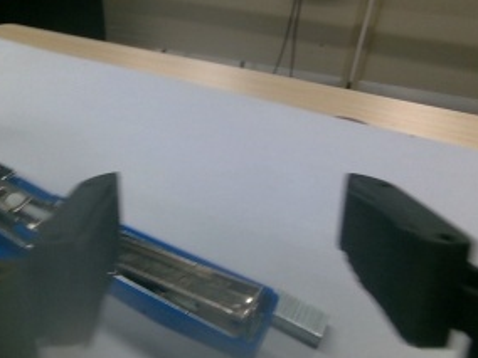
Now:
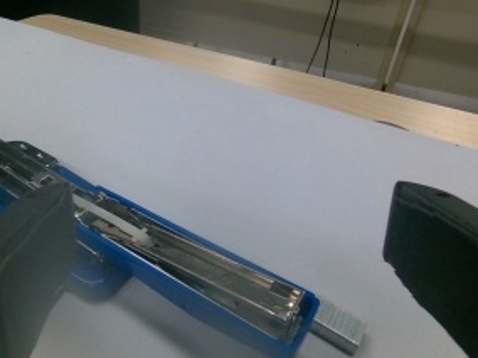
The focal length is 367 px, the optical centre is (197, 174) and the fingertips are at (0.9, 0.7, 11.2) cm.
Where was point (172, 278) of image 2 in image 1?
[131, 284]
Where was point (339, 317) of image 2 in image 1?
[302, 311]
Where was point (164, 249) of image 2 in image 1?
[122, 255]
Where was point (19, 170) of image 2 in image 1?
out of view
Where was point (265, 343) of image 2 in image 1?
[224, 343]
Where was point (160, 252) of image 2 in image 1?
[119, 259]
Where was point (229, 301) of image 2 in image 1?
[189, 303]
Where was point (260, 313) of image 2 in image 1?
[217, 313]
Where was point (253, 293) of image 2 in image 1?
[211, 292]
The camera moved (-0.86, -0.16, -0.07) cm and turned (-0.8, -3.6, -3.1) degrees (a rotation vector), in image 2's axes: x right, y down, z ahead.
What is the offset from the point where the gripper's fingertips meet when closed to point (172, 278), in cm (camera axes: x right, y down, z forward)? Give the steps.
Match in image 1: (131, 284)
Lens distortion: small
Without the rotation = (131, 284) rotated by (0.8, 3.6, 3.1) degrees = (149, 274)
Shift in x = 149 - 172 = -23 px
Pixels from centre = 149 - 197 = -48 px
Depth = (focal length · move right - pixels from centre · move ahead) / shift = (367 · (-0.86) - (-48) · (-0.07)) / (-23) = (-315.62 - 3.36) / (-23) = -318.98 / (-23) = 13.9 cm
Right of the camera = (x - centre x) · depth / focal length = (172 - 197) · 13.9 / 367 = -0.9 cm
Down from the camera = (y - centre y) · depth / focal length = (278 - 174) · 13.9 / 367 = 3.9 cm
From the fingertips = (right, down, depth) - fingertips = (-0.9, 3.9, 13.9) - (0.9, 0.7, 11.2) = (-1.8, 3.2, 2.7) cm
Would closing now pinch that exact spot? no
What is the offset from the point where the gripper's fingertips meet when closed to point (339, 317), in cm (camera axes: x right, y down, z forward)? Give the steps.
Match in image 1: (302, 311)
Lens distortion: small
Without the rotation = (302, 311) rotated by (0.8, 3.6, 3.1) degrees = (319, 314)
Shift in x = 319 - 339 = -20 px
Pixels from centre = 319 - 197 = 122 px
Depth = (focal length · move right - pixels from centre · move ahead) / shift = (367 · (-0.86) - 122 · (-0.07)) / (-20) = (-315.62 - (-8.54)) / (-20) = -307.08 / (-20) = 15.4 cm
Right of the camera = (x - centre x) · depth / focal length = (339 - 197) · 15.4 / 367 = 6.0 cm
Down from the camera = (y - centre y) · depth / focal length = (317 - 174) · 15.4 / 367 = 6.0 cm
From the fingertips = (right, down, depth) - fingertips = (6.0, 6.0, 15.4) - (0.9, 0.7, 11.2) = (5.1, 5.3, 4.2) cm
Would closing now pinch that exact spot? no
